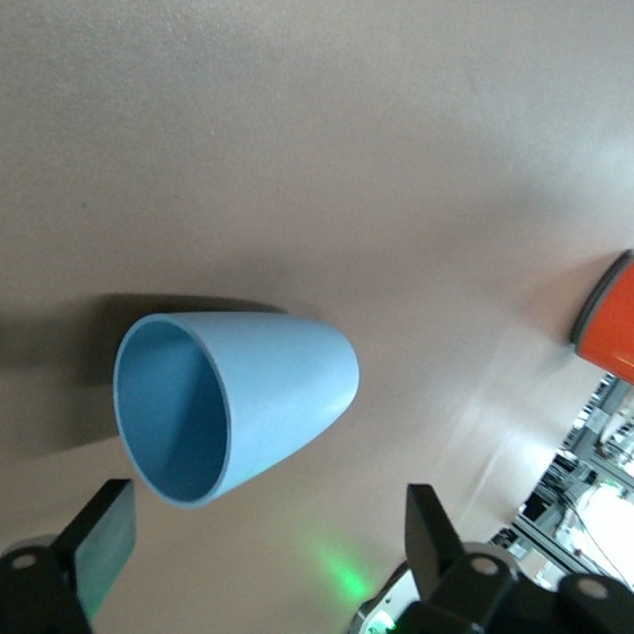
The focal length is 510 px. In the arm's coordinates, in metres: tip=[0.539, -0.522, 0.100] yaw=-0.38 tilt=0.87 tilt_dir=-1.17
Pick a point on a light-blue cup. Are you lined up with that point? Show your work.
Light-blue cup: at (262, 388)
Spot straight below the gripper: (231, 473)
Offset right in the picture ≈ 0.021 m
Offset up in the picture ≈ 0.021 m
Picture right, in the arm's axes = (cos(yaw), sin(yaw)) = (cos(-0.38), sin(-0.38)) = (0.929, -0.371)
Picture up, in the arm's axes = (-sin(yaw), cos(yaw)) = (0.371, 0.929)
Move = offset right · picture right + offset up · picture up = 0.021 · (0.929, -0.371) + 0.021 · (0.371, 0.929) = (0.027, 0.012) m
New position = tip + move = (0.539, -0.522) + (0.027, 0.012) = (0.566, -0.510) m
Length of the move = √(0.027² + 0.012²) = 0.030 m
Lined up (within 0.02 m)? 0.030 ≥ 0.02, so no
